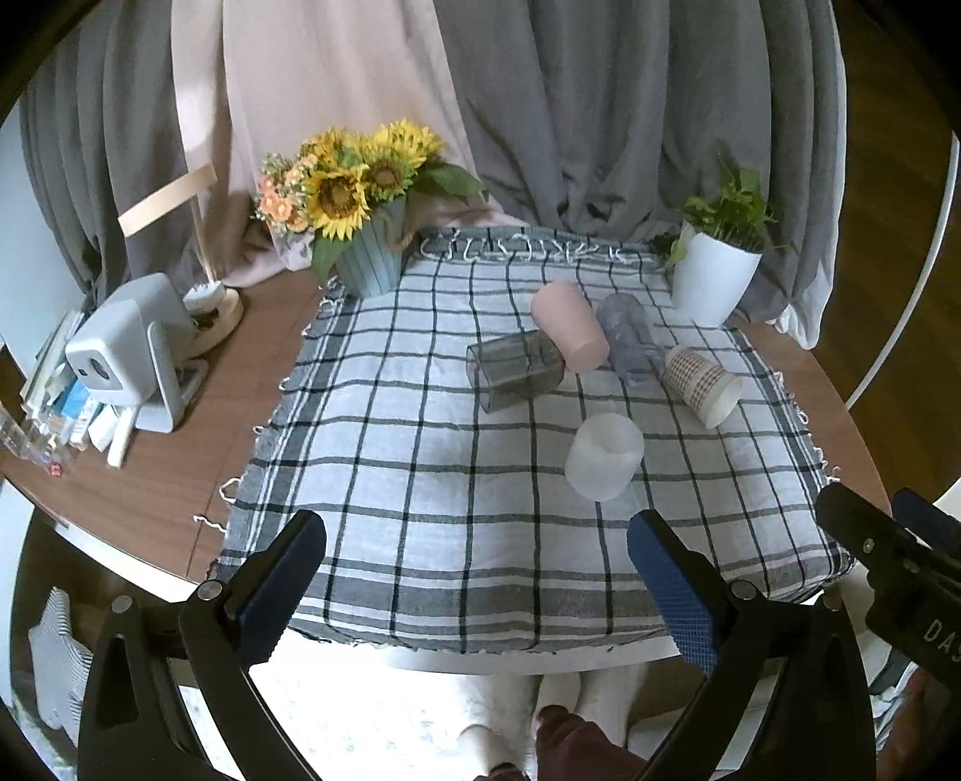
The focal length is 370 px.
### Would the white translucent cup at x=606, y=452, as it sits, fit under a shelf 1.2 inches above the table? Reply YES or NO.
NO.

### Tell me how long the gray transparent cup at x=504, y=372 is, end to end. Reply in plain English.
Around 4.2 inches long.

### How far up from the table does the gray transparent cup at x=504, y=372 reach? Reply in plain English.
Its top is 2.0 inches up.

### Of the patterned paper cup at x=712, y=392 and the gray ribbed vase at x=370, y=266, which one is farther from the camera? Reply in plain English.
the gray ribbed vase

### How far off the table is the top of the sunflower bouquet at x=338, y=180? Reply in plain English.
It reaches 10.0 inches.

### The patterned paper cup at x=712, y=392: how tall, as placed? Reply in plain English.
It stands 2.5 inches high.

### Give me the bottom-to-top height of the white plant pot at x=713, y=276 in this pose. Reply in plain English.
It's 5.2 inches tall.

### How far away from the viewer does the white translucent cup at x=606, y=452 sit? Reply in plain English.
Approximately 11.4 inches.

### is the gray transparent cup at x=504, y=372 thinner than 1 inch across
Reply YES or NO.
NO.

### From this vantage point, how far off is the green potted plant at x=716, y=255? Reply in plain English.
Approximately 16.3 inches.

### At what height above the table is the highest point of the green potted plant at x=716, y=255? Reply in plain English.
Its top is 9.4 inches up.

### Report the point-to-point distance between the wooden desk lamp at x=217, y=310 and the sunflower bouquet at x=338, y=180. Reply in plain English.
About 13.2 inches.

